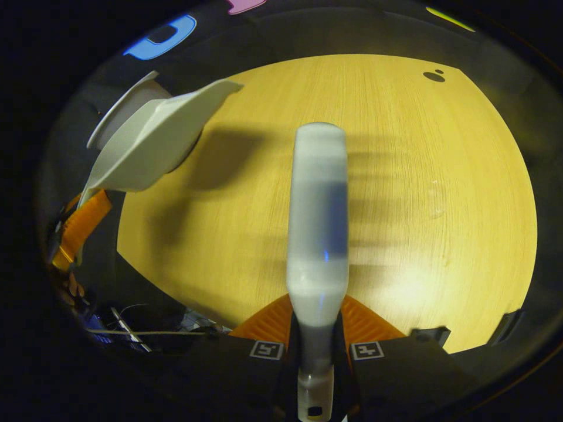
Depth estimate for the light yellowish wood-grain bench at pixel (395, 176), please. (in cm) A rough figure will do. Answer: The light yellowish wood-grain bench at pixel (395, 176) sits about 19 cm away.
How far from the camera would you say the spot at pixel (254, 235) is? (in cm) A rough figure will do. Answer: That's 25 cm.
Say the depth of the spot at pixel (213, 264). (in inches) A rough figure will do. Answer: 10 in.
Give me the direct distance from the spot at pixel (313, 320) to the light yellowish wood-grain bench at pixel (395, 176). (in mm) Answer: Roughly 197 mm in a straight line.
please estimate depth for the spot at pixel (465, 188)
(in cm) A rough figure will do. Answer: Maybe 15 cm.
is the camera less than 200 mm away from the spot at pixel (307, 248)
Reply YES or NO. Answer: YES
